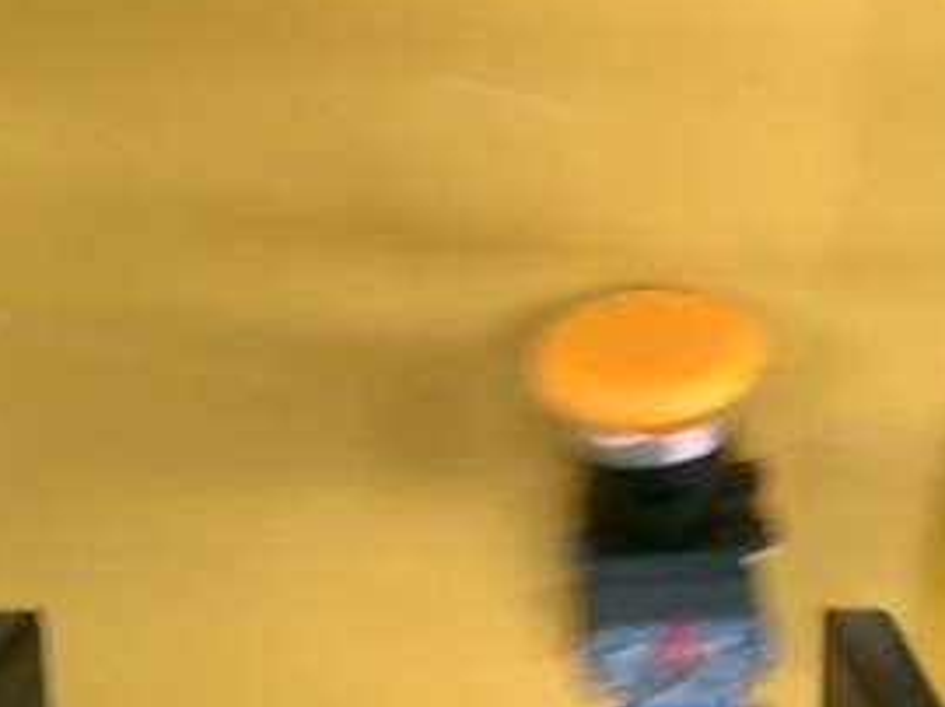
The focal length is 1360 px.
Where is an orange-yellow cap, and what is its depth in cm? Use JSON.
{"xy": [645, 362], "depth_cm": 23.6}
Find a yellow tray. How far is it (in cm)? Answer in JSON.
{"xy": [117, 92], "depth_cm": 24.5}
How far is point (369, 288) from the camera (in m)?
0.257
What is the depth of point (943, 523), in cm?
26.7
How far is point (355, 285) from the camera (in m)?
0.256
